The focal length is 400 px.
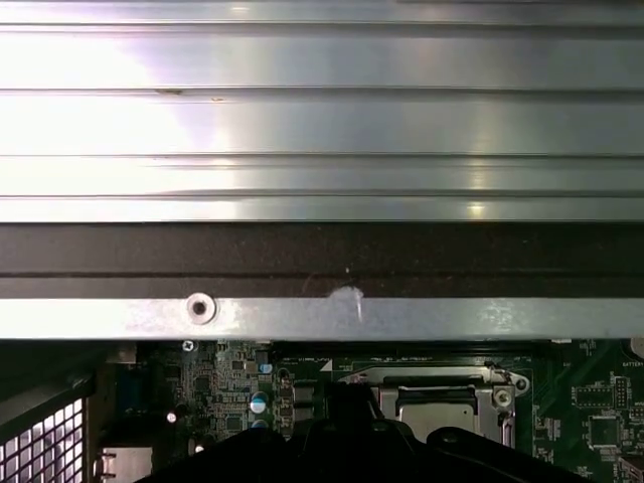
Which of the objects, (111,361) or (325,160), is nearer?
(111,361)

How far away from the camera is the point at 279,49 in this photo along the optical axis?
22.4 cm

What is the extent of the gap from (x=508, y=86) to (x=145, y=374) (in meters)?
0.26

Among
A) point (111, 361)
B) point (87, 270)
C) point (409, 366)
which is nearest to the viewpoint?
point (87, 270)

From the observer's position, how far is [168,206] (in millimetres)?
230

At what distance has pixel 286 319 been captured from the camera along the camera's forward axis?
0.06 meters

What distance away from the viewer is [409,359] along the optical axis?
210 mm

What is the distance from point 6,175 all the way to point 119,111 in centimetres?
7.5

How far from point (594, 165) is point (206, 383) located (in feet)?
0.82

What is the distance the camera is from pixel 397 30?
22.6 centimetres

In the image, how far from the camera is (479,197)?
0.23 m

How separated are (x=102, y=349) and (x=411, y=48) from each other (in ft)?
0.72

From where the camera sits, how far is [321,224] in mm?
62

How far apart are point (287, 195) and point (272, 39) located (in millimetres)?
88

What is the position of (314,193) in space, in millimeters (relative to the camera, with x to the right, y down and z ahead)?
(-4, -31, 230)

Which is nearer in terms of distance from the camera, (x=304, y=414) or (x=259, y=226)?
(x=259, y=226)

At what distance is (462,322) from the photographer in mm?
63

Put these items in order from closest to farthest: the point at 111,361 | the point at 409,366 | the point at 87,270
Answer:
the point at 87,270 → the point at 111,361 → the point at 409,366

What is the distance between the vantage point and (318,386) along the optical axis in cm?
20.9

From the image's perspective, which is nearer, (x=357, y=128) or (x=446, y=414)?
(x=446, y=414)

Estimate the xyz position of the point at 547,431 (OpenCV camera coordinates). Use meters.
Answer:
(0.121, 0.098, 0.210)

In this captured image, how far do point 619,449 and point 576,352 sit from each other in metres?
0.06

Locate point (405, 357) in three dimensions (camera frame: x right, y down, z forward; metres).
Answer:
(0.044, 0.059, 0.210)
